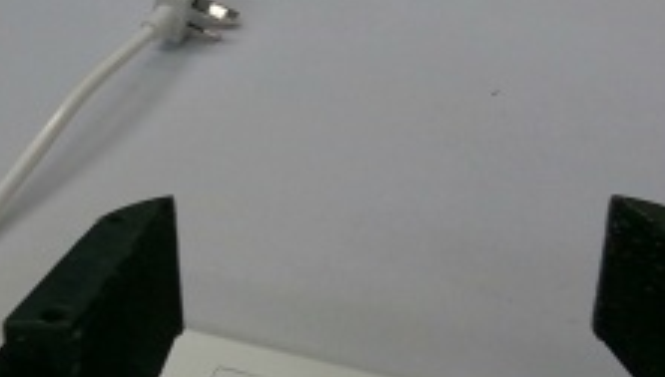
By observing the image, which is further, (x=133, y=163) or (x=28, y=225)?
(x=133, y=163)

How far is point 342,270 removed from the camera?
21.2 centimetres

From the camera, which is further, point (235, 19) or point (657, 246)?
point (235, 19)

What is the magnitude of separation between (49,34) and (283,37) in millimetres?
140

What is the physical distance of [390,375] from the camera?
0.595 feet

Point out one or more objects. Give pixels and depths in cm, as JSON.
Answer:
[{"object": "plug", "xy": [190, 4], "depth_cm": 31.8}]

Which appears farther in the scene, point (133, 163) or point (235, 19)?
point (235, 19)

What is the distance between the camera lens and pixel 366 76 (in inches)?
11.57

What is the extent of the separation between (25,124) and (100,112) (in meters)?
0.036

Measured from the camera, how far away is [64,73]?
0.331 m

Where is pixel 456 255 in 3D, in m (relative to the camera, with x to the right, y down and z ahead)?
(0.040, 0.022, 0.210)

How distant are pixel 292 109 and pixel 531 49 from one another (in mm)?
112

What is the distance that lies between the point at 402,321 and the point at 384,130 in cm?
9.3

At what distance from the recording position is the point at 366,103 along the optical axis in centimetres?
27.8

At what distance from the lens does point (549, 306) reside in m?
0.192

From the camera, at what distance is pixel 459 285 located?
0.661 ft

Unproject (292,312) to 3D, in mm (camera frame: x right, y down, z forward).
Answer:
(-13, 39, 202)

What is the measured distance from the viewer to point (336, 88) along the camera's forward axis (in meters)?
0.290
